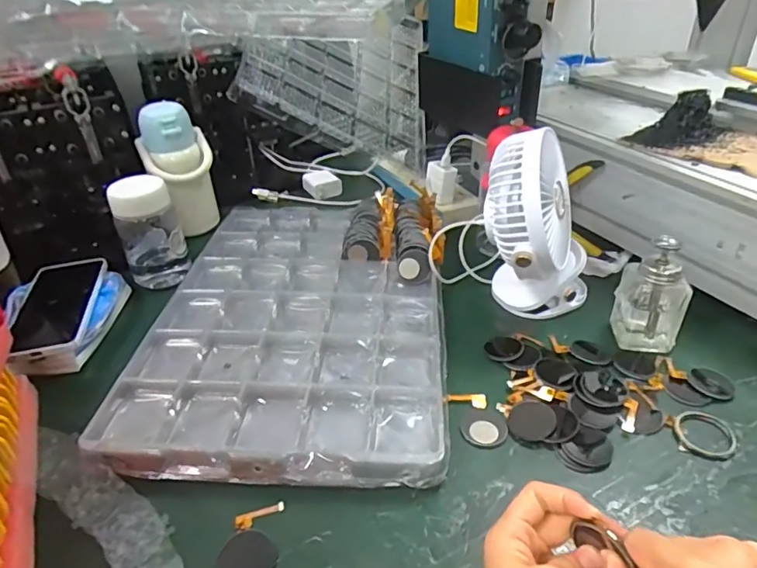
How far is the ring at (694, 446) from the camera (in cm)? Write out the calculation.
Endpoints: (672, 424), (737, 446)
Physical size ≈ 5.9 cm
Size in pixels = sqrt((737 - 672)^2 + (446 - 424)^2) = 69 px
Focal length ≈ 520 px
Distance from the camera = focal length * physical size / size in pixels = 520 * 5.9 / 69 = 44.5 cm
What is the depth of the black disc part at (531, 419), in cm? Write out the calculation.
Endpoints: (506, 421), (557, 421)
Physical size ≈ 4.5 cm
Size in pixels = 557 - 506 = 51 px
Distance from the camera = focal length * physical size / size in pixels = 520 * 4.5 / 51 = 45.9 cm
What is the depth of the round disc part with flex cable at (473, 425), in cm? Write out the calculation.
Endpoints: (446, 396), (504, 441)
Physical size ≈ 6.7 cm
Size in pixels = sqrt((504 - 446)^2 + (441 - 396)^2) = 73 px
Distance from the camera = focal length * physical size / size in pixels = 520 * 6.7 / 73 = 47.7 cm
